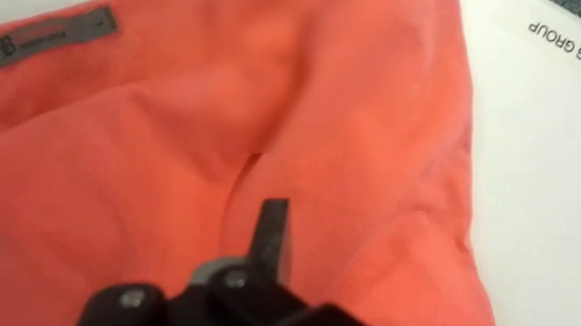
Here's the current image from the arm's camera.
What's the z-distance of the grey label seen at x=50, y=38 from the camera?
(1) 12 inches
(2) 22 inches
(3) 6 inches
(1)

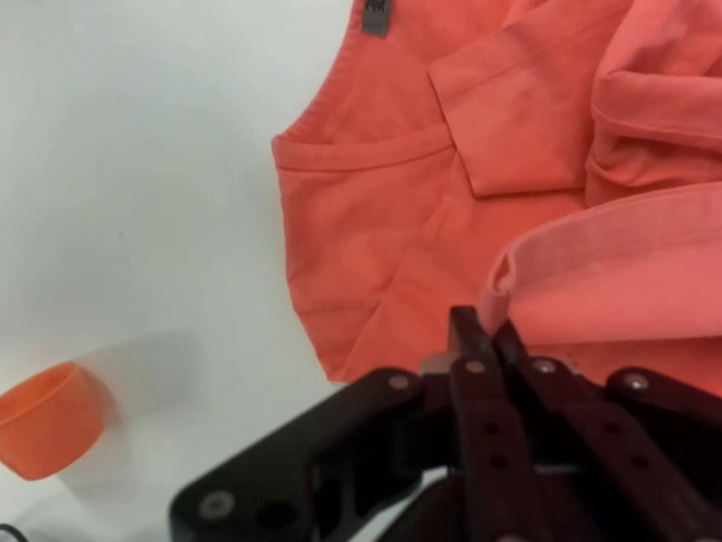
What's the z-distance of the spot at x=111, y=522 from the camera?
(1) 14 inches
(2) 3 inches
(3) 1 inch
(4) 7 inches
(1)

